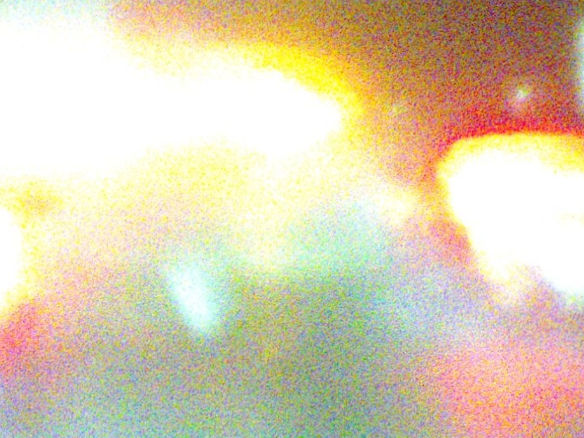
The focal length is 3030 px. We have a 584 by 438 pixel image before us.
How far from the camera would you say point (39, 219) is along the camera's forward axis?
1150 cm

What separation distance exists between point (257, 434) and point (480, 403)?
61.0 inches

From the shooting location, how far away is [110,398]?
14133mm

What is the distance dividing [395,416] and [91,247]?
275 centimetres

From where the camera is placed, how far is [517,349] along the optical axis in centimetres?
1692

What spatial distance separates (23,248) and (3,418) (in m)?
0.65

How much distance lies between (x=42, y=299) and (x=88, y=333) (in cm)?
23

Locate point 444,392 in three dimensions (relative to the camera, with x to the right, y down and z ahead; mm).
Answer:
(753, 850, 15029)

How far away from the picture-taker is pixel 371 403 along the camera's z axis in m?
14.1

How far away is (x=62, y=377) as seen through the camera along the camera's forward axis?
11.4 meters

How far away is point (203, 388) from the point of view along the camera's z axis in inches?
575

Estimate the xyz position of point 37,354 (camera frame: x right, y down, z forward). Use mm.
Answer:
(-957, 506, 11401)

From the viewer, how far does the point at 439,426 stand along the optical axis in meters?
13.5

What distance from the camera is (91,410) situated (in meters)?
12.0

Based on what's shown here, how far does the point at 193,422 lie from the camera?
13.3 meters

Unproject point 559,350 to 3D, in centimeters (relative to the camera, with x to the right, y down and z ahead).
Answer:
(147, 72, 1678)

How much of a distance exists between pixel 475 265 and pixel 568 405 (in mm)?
3853
